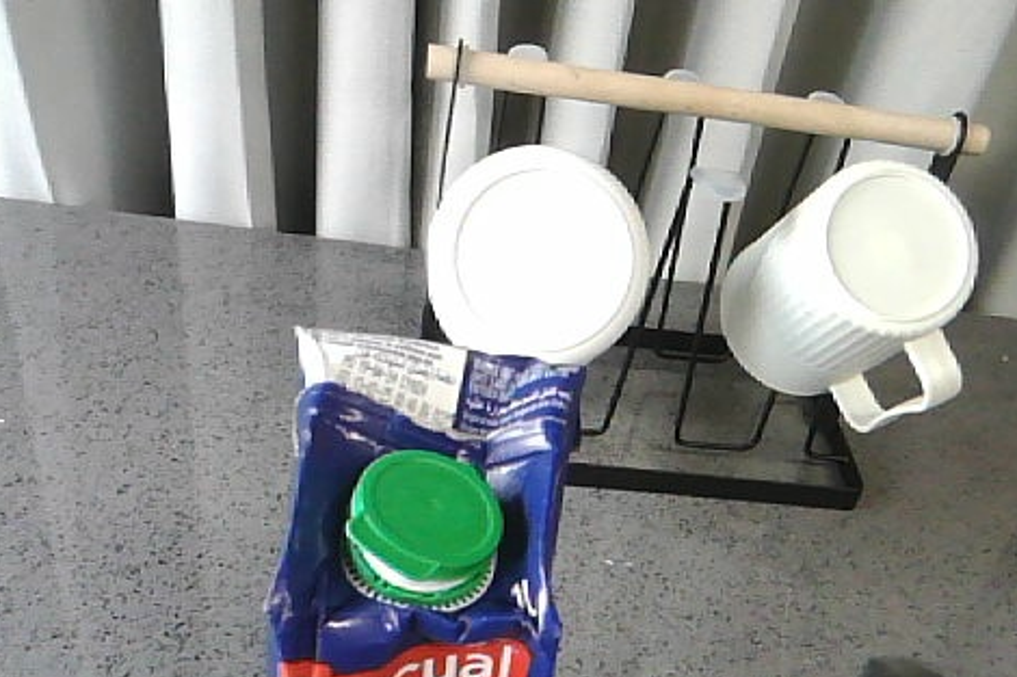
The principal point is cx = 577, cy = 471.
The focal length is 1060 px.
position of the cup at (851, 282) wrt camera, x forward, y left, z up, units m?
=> (0.424, -0.110, 0.075)
